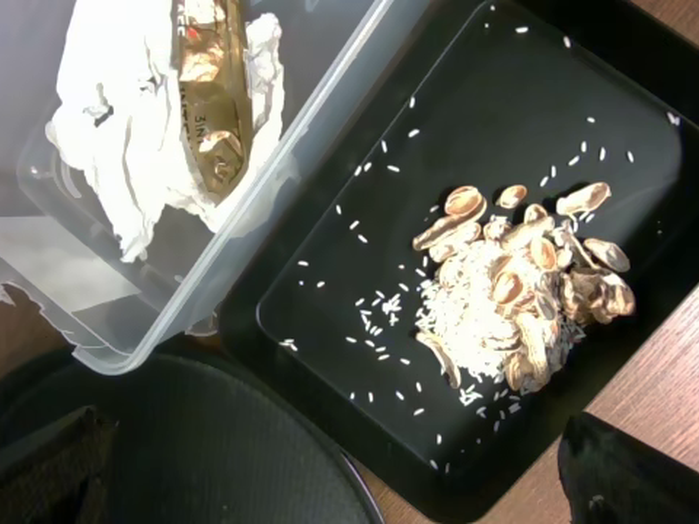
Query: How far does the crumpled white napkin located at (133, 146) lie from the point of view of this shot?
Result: Approximately 28.8 centimetres
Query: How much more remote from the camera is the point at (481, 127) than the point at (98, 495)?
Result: Approximately 18.8 centimetres
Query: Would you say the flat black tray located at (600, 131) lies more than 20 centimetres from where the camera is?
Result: Yes
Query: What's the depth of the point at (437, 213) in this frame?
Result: Approximately 28.6 centimetres
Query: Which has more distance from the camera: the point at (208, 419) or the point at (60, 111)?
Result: The point at (208, 419)
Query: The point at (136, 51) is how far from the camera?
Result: Approximately 27.4 centimetres
